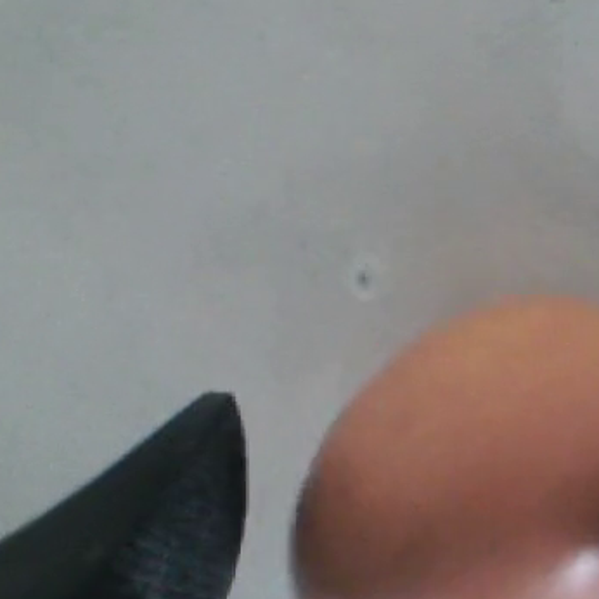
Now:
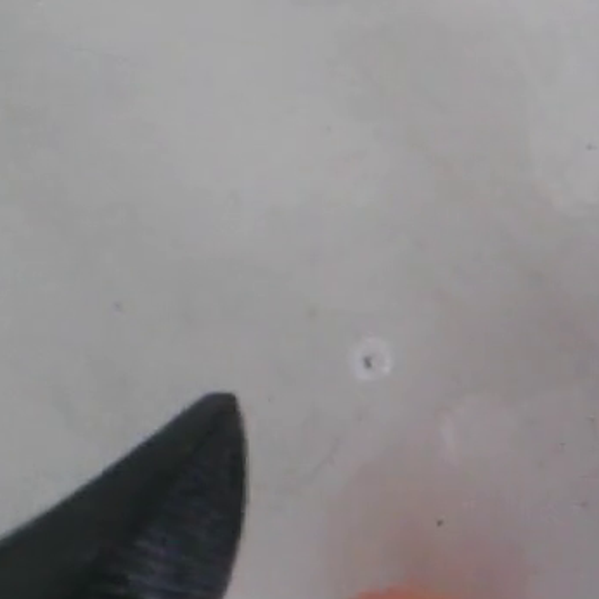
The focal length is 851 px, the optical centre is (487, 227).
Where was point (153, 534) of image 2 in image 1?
on the gripper
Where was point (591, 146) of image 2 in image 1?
[537, 12]
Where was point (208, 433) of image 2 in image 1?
on the gripper
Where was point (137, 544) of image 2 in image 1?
on the gripper
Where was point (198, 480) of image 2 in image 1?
on the gripper
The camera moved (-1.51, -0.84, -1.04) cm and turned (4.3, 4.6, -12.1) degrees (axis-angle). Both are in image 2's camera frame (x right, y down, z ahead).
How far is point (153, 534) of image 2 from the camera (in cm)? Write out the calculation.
Match in image 1: it moves with the camera, so can't triangulate
Estimated depth ≈ 8.9 cm
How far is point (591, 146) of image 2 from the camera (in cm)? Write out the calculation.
Match in image 1: (537, 12)
Lens distortion: small
Corrected for the turn = (537, 12) rotated by (-4.3, -4.6, 12.1) degrees = (505, 87)
Shift in x = 505 − 591 = -86 px
Pixels from centre = 505 − 487 = 18 px
Depth = (focal length × move right − pixels from centre × move ahead) / shift = (851 × (-1.51) − 18 × (-1.04)) / (-86) = (-1285.01 − (-18.72)) / (-86) = -1266.29 / (-86) = 14.7 cm
